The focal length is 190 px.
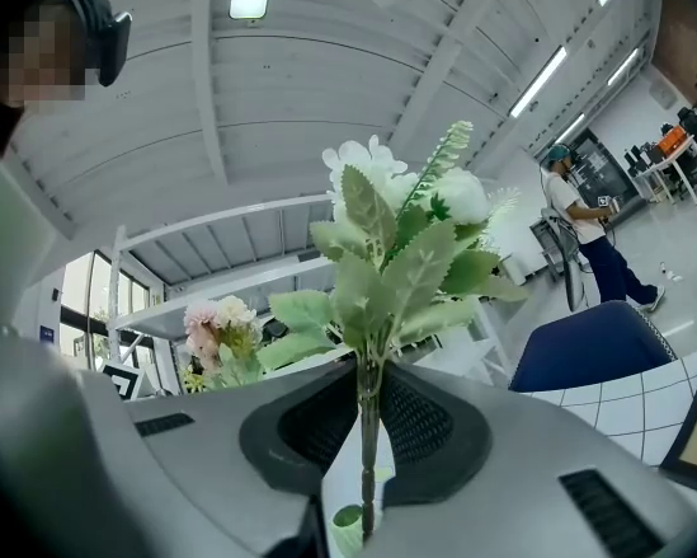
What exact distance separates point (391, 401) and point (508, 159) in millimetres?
4819

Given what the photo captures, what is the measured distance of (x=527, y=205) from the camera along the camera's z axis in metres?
2.741

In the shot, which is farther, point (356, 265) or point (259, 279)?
point (259, 279)

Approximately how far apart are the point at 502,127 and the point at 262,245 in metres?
3.959

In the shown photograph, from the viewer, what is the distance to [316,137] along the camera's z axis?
1.691 metres

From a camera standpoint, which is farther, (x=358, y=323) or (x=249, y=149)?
(x=249, y=149)

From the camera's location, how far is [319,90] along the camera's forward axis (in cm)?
123.8

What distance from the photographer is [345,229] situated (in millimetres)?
105

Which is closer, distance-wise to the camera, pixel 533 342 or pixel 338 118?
pixel 533 342

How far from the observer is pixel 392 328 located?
9.5 centimetres

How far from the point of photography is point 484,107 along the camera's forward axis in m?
1.669

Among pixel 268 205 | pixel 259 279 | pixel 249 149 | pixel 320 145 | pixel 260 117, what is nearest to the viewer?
pixel 259 279

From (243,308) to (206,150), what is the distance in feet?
6.376

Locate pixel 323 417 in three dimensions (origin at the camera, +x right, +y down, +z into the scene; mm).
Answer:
(-12, 59, 73)

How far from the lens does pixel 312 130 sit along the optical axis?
1.597m

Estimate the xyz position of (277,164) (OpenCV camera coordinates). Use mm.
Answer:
(-789, -1211, 1813)

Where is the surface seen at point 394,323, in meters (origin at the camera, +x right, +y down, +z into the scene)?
(0.023, 0.023, 0.095)

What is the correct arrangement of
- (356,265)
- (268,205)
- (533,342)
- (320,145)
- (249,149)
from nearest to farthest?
1. (356,265)
2. (533,342)
3. (268,205)
4. (249,149)
5. (320,145)

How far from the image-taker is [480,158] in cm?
264.8

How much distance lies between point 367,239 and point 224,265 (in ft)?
5.194

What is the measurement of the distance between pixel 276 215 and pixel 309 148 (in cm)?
119.5

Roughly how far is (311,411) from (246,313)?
209mm

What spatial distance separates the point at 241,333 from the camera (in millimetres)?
229
